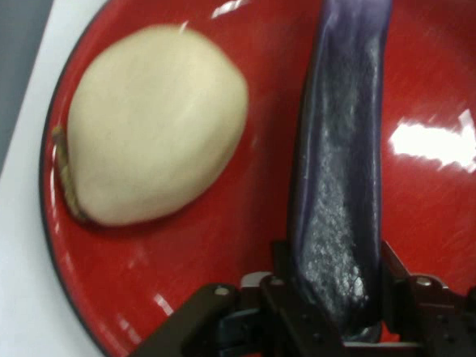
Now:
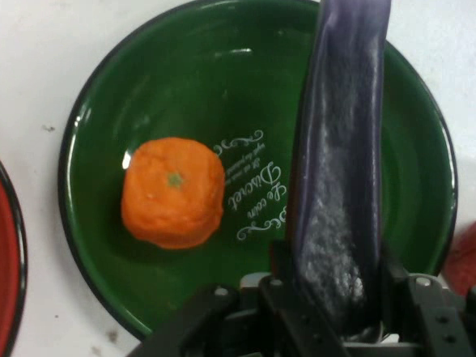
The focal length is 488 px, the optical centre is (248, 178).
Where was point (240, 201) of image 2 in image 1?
out of view
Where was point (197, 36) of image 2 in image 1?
out of view
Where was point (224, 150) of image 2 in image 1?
out of view
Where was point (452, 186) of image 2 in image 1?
out of view
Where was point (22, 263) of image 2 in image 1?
out of view
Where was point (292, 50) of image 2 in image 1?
out of view
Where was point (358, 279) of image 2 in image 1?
moved
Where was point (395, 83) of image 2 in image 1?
out of view
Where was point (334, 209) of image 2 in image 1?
moved
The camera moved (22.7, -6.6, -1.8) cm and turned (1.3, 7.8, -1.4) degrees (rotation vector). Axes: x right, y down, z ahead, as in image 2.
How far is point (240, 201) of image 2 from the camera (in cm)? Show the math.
Match in image 1: out of view, so can't triangulate
Depth ≈ 29.6 cm
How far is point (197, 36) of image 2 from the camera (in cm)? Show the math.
Match in image 1: out of view, so can't triangulate
Depth ≈ 30.3 cm
